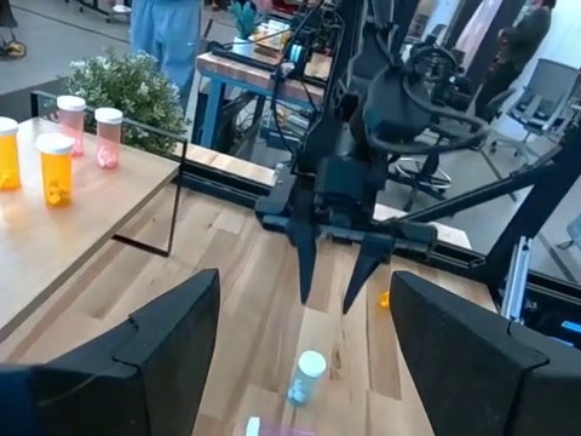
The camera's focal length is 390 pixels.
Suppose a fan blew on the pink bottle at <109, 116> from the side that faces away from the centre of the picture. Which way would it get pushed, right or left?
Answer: right
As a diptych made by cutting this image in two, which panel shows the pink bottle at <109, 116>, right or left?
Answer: left
